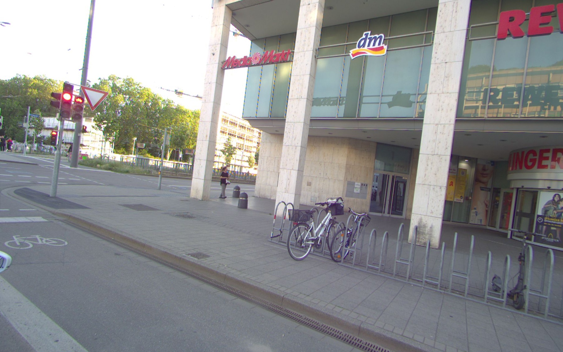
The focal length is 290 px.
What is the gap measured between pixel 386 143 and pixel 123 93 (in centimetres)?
7965

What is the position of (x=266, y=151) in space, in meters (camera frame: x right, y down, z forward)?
(-1.11, -2.08, 19.34)

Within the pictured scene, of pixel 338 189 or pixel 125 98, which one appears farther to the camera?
pixel 125 98

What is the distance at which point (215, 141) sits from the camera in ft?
47.1

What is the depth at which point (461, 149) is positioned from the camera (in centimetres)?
1571

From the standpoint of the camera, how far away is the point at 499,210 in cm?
1769

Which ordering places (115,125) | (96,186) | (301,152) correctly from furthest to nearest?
(115,125) > (96,186) > (301,152)

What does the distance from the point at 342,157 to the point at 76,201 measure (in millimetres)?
12815

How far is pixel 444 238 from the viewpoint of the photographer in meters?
11.4

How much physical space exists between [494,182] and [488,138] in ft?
25.6

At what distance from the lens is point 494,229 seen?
17.9m

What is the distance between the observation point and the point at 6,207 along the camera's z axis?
731cm

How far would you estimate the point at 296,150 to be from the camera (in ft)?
37.4

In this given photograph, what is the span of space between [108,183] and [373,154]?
1555 centimetres

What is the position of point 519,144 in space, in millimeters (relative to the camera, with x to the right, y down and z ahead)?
(10292, -1660, 12566)

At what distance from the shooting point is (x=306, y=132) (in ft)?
37.8

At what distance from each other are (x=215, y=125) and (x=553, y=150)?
14.7 m

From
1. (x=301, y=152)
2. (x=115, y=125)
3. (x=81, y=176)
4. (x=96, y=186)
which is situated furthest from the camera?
(x=115, y=125)

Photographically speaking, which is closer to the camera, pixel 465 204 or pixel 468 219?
pixel 468 219

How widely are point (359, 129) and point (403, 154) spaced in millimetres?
7731

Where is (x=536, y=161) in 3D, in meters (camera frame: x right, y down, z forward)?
(10.99, -0.93, 12.53)

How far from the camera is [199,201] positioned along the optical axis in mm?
13715

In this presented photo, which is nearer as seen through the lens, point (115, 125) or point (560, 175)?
point (560, 175)
